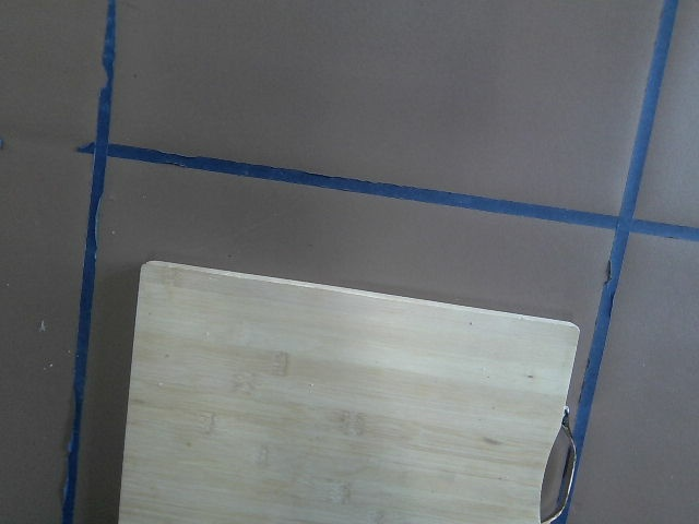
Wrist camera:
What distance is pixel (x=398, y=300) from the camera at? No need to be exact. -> ~15 in
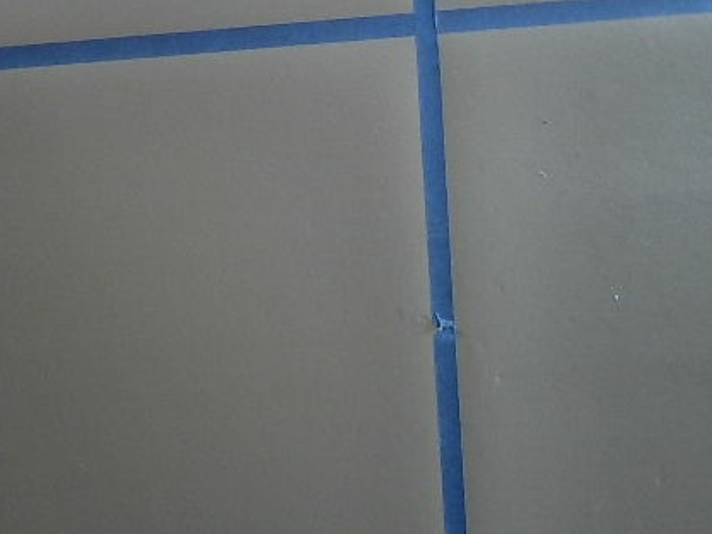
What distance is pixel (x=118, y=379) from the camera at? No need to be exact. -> ~14 in
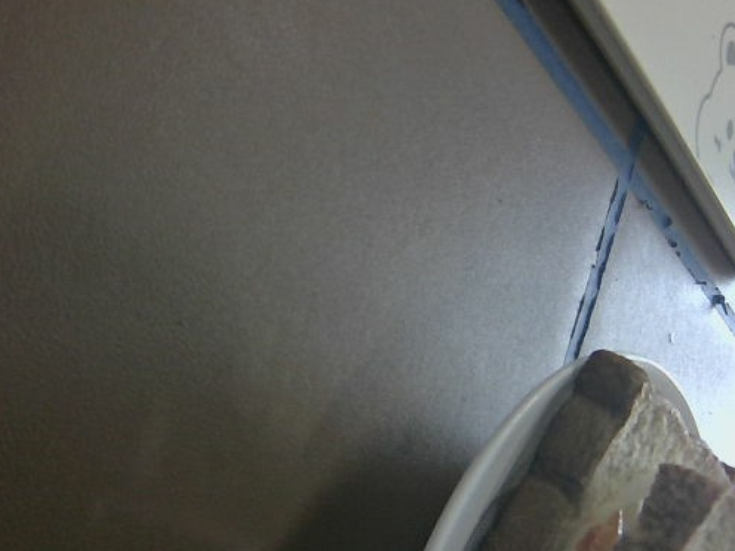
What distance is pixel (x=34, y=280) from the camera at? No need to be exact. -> ~5 in
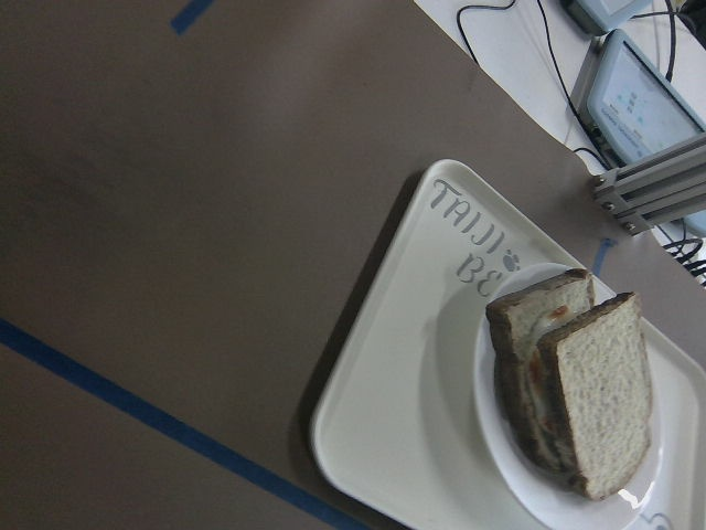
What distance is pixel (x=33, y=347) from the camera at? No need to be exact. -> ~10 in
